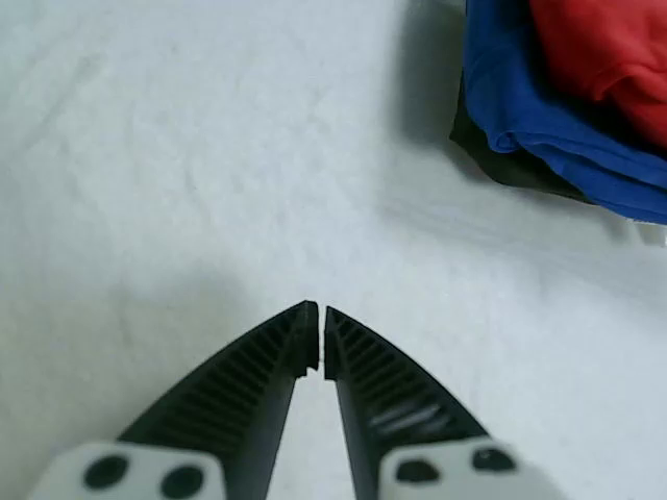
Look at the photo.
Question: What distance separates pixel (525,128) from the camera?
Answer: 6.3 inches

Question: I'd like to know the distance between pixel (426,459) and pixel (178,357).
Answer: 4.0 inches

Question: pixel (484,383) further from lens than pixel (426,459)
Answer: Yep

